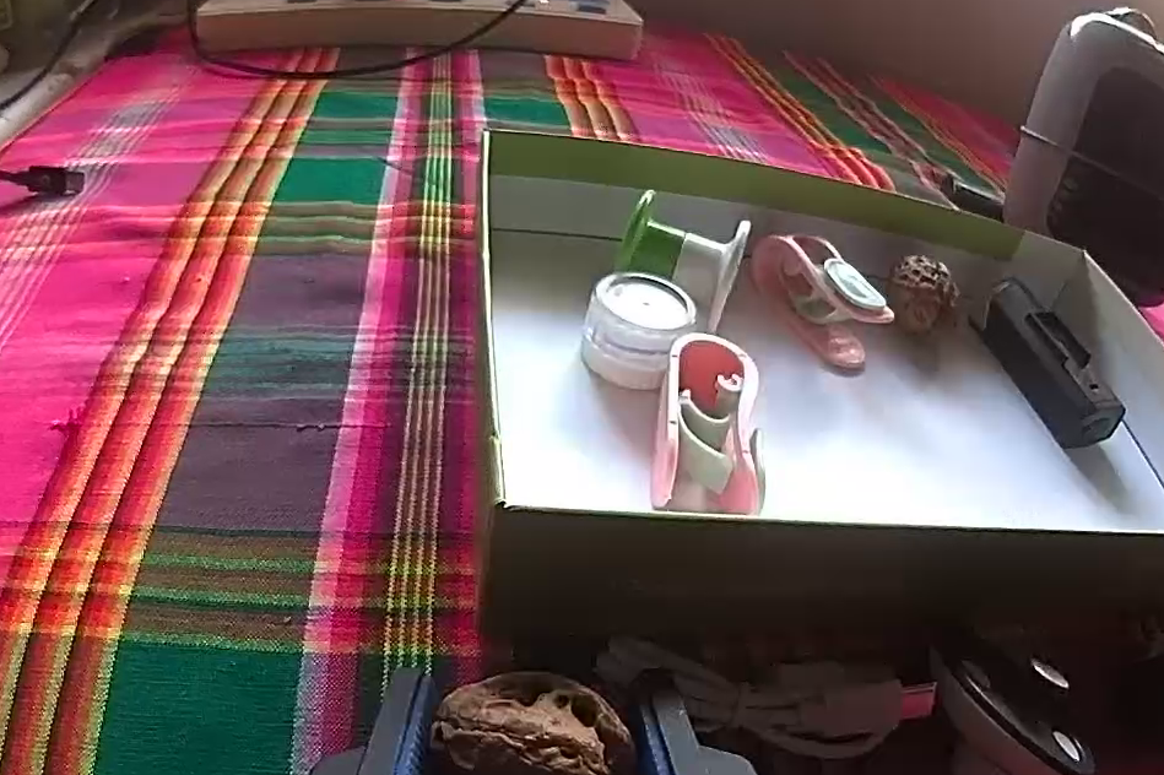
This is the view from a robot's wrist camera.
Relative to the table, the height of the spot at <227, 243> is 0.0 cm.
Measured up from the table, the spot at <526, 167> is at 2.6 cm.
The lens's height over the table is 12.4 cm.
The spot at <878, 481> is 0.0 cm above the table.
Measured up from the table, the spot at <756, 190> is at 2.8 cm.
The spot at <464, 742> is 2.0 cm above the table.
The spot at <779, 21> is 1.7 cm above the table.
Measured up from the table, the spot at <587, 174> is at 2.6 cm.
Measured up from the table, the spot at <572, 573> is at 2.4 cm.
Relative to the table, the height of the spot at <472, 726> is 2.2 cm.
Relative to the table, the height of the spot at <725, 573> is 2.6 cm.
